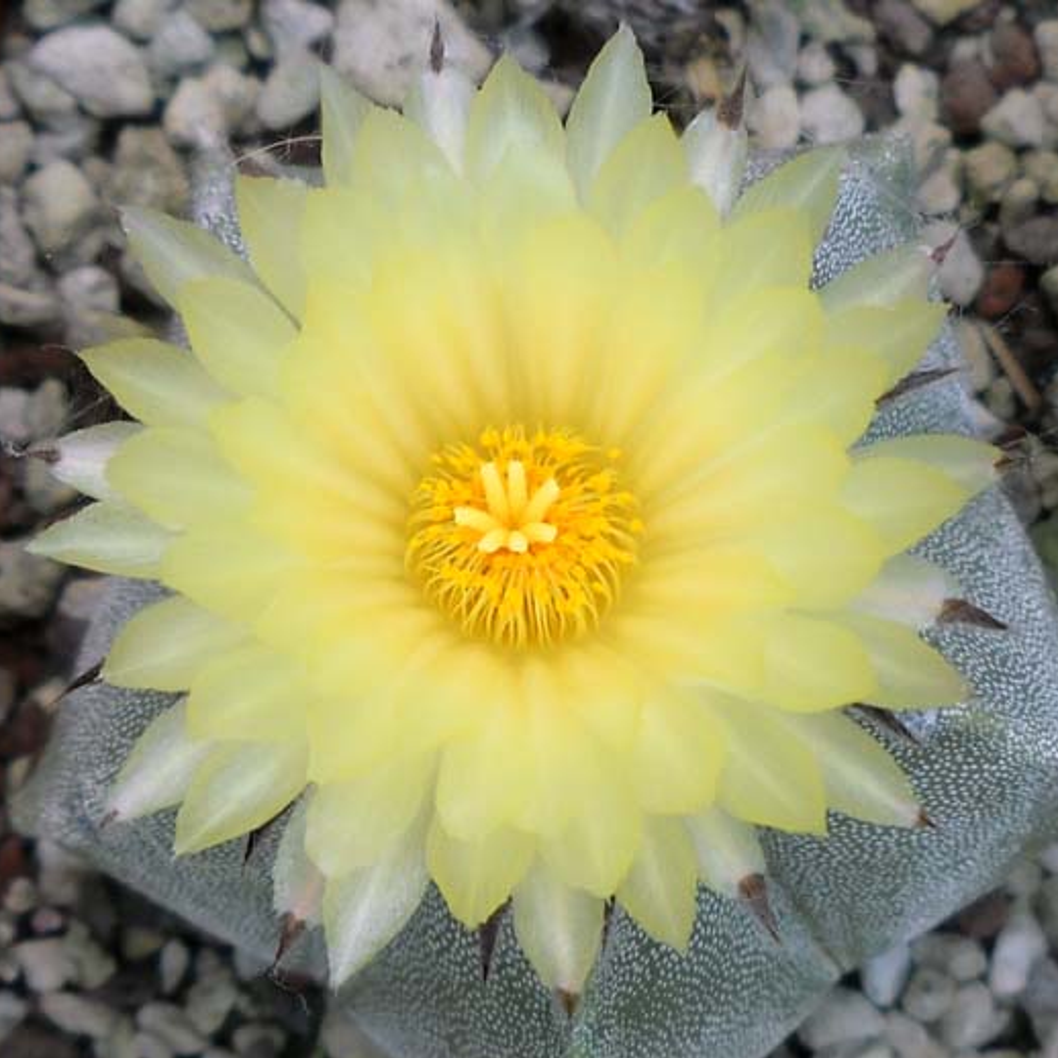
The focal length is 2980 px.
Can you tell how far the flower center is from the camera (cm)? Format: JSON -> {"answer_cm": 21.0}
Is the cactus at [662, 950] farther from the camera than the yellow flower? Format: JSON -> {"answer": true}
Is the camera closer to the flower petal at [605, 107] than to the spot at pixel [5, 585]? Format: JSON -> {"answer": true}
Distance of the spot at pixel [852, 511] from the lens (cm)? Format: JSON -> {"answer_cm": 20.8}
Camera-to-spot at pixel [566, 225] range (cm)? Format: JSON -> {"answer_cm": 20.8}
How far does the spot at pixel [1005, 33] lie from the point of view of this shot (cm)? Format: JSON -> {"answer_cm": 30.6}
